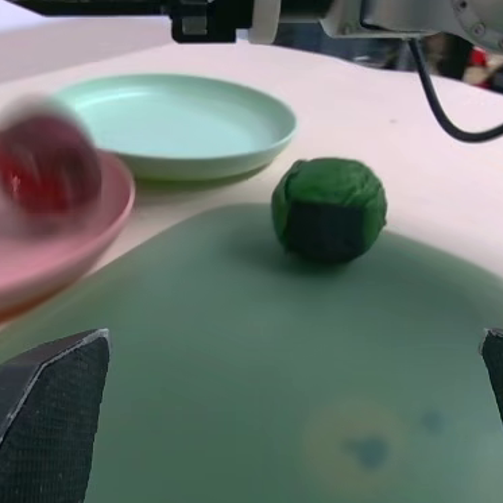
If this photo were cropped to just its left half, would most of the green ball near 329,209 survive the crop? no
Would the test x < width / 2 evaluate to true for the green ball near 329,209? no
